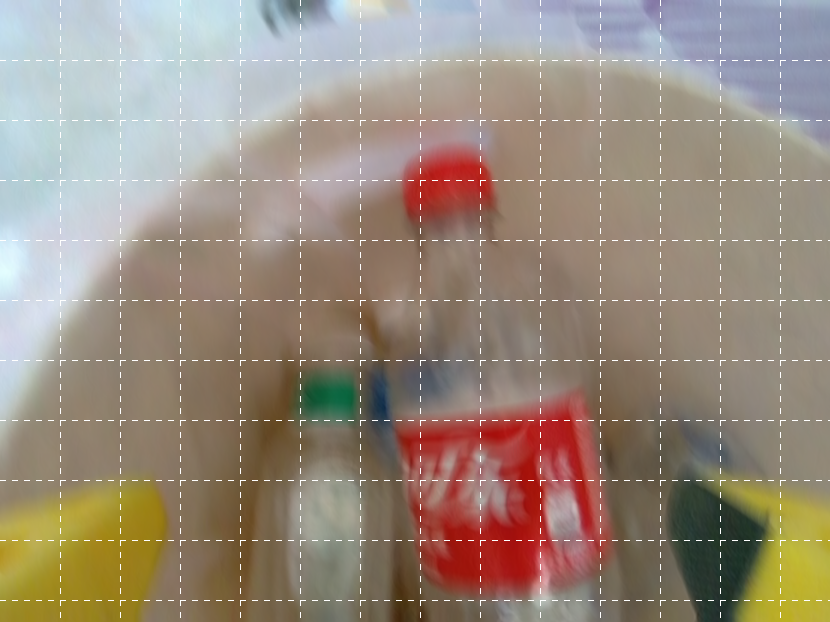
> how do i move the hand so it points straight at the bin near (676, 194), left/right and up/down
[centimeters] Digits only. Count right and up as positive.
8.8, 3.3
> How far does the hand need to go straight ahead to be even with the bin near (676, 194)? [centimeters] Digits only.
10.3
